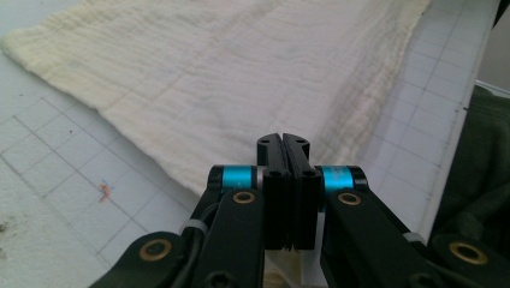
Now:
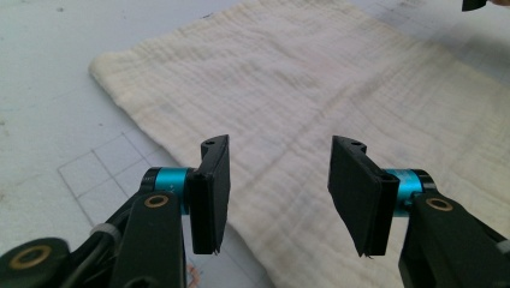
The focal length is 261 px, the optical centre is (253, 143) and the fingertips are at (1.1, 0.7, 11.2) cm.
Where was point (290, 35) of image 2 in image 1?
out of view
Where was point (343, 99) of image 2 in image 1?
[237, 23]
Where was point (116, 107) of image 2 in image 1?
[28, 73]
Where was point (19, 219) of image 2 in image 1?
out of view
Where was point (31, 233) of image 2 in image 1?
out of view
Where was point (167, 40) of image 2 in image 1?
[74, 9]
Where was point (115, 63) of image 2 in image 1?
[23, 37]
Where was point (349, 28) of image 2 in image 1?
out of view
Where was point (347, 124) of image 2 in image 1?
[239, 41]
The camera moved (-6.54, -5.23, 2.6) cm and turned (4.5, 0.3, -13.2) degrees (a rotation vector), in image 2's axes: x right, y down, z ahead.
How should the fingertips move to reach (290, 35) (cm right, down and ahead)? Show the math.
Same point in image 1: out of view, so can't triangulate
Depth ≈ 27.5 cm
Right of the camera = (x − centre x) × depth / focal length = (290 − 253) × 27.5 / 261 = 3.9 cm
Down from the camera = (y − centre y) × depth / focal length = (35 − 143) × 27.5 / 261 = -11.4 cm
Offset = (right, down, depth) − fingertips = (3.9, -11.4, 27.5) − (1.1, 0.7, 11.2) = (2.8, -12.1, 16.3) cm
Is that point where the fingertips would close? no
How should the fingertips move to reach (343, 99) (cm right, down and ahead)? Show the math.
Same point in image 1: (237, 23)
Lens distortion: small
Without the rotation = (237, 23) rotated by (-4.5, -0.3, 13.2) degrees = (261, 46)
Disparity in x = 261 − 343 = -82 px
Pixels from centre = 261 − 253 = 8 px
Depth = (focal length × move right − pixels from centre × move ahead) / disparity = (261 × (-6.54) − 8 × 2.6) / (-82) = (-1706.94 − 20.8) / (-82) = -1727.74 / (-82) = 21.1 cm
Right of the camera = (x − centre x) × depth / focal length = (343 − 253) × 21.1 / 261 = 7.3 cm
Down from the camera = (y − centre y) × depth / focal length = (99 − 143) × 21.1 / 261 = -3.6 cm
Offset = (right, down, depth) − fingertips = (7.3, -3.6, 21.1) − (1.1, 0.7, 11.2) = (6.2, -4.3, 9.9) cm
Is that point where the fingertips would close? no
